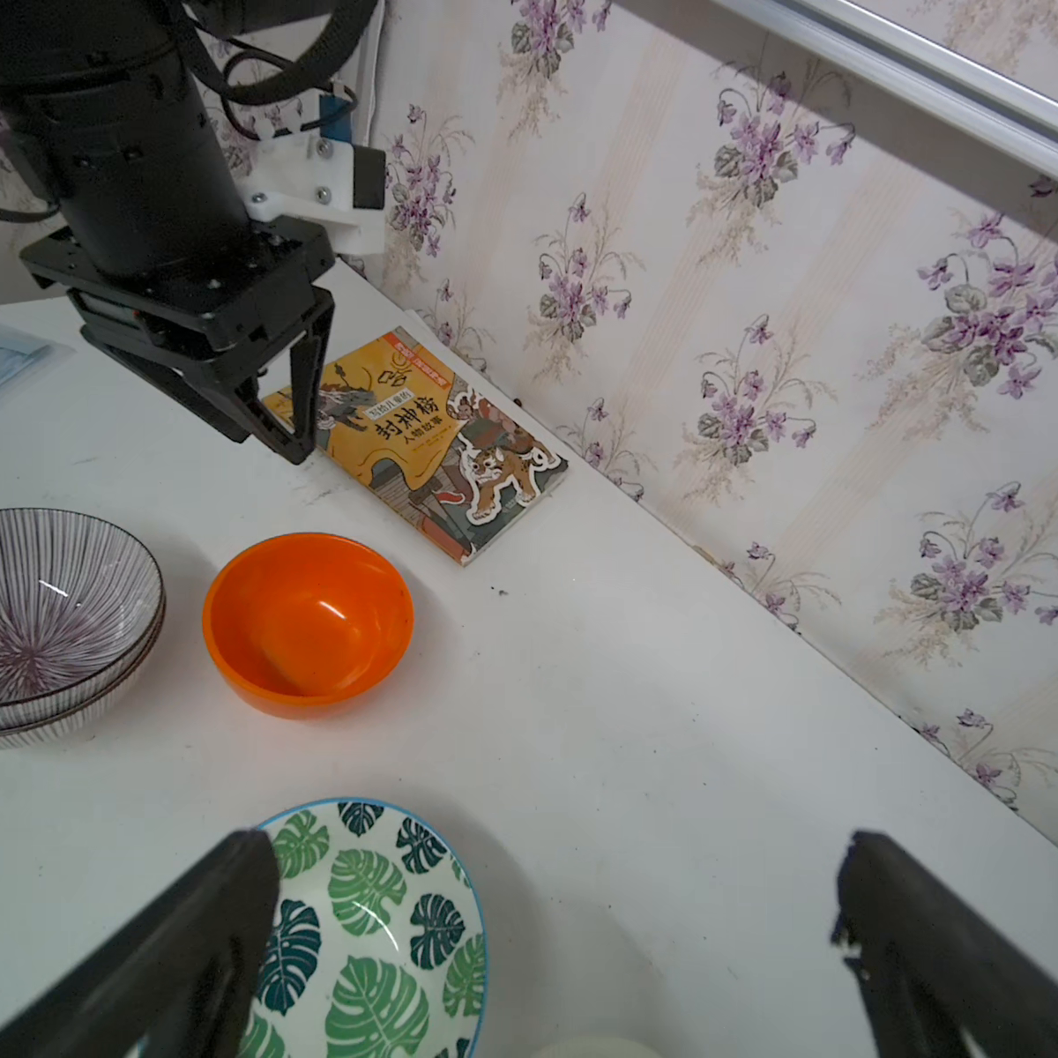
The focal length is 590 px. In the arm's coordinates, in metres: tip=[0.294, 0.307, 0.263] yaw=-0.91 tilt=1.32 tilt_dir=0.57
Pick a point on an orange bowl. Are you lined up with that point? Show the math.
Orange bowl: pixel (307, 604)
Spot straight below the gripper: below the image
Gap right in the image: about -0.087 m
Gap up in the image: about 0.216 m
Image right, in the arm's axes = (cos(yaw), sin(yaw)) = (cos(-0.91), sin(-0.91)) = (0.614, -0.790)
Image up, in the arm's axes = (-sin(yaw), cos(yaw)) = (0.790, 0.614)
Move = gap right * image right + gap up * image up = -0.087 * (0.614, -0.790) + 0.216 * (0.790, 0.614) = (0.117, 0.201) m
New position = tip + move = (0.294, 0.307) + (0.117, 0.201) = (0.411, 0.508) m
Length of the move = sqrt(0.117^2 + 0.201^2) = 0.233 m
Lined up (within 0.02 m)? 0.233 >= 0.02, so no
